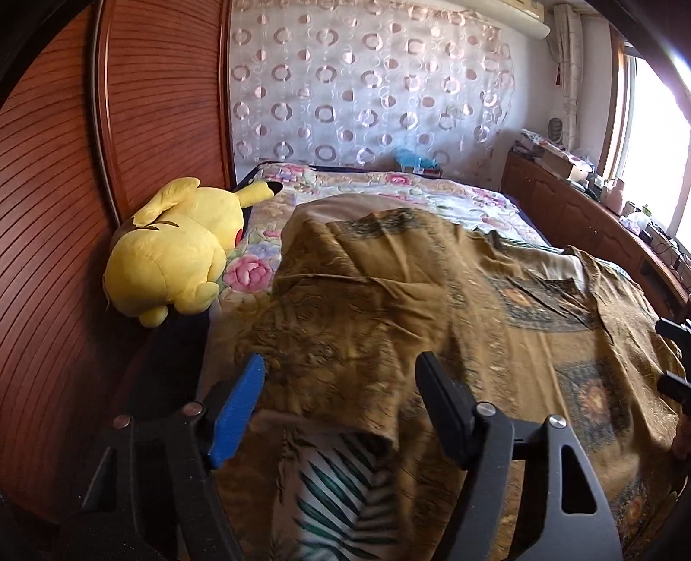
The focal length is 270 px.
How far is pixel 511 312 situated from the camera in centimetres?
20.6

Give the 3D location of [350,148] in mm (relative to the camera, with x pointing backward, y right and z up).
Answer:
(-1749, 85, 1032)

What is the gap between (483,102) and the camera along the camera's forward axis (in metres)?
1.409

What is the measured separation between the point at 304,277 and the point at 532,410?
0.202 metres

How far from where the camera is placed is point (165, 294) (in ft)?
1.191

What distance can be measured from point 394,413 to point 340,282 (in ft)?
0.317

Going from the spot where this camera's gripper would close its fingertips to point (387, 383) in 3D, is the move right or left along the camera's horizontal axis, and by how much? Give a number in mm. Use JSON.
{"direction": "right", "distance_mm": 28}

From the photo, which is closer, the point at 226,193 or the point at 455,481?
the point at 455,481

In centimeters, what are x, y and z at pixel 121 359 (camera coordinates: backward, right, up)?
(-38.2, -42.3, -13.4)

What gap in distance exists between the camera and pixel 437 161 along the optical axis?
70.21 inches

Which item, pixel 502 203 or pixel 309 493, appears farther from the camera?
pixel 502 203

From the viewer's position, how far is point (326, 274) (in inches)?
8.43

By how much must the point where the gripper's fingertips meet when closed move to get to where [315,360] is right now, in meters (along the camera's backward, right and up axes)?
(-0.027, -0.014, -0.008)

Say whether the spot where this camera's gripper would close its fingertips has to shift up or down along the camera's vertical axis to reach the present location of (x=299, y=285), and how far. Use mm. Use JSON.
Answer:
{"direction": "up", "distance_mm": 38}

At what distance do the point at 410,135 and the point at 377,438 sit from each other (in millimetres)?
2040

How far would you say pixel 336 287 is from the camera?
0.623ft

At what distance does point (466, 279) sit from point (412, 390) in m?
0.113

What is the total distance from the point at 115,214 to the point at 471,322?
0.633 metres

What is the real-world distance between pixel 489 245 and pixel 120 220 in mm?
672

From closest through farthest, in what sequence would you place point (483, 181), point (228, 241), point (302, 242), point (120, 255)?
point (302, 242) → point (120, 255) → point (228, 241) → point (483, 181)

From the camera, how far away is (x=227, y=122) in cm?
86.9

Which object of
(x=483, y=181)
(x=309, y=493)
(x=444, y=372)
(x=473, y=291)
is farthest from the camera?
(x=483, y=181)

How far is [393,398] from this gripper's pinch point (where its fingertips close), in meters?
0.040

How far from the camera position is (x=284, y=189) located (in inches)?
40.21

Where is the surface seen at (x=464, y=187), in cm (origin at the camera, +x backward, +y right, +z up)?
(-128.1, 68.7, 56.5)

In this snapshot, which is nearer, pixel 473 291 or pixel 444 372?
pixel 444 372

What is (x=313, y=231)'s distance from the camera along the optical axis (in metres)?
0.240
